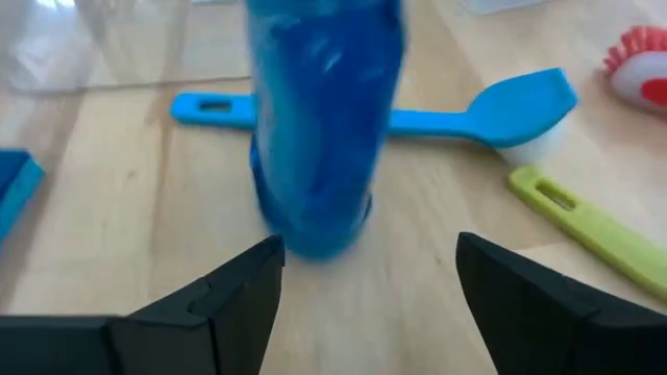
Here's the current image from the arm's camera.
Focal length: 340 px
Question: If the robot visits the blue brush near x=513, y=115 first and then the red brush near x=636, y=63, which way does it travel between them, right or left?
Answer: Right

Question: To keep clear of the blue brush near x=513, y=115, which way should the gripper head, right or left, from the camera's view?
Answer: Left

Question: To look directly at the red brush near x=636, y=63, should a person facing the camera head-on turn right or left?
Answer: Left

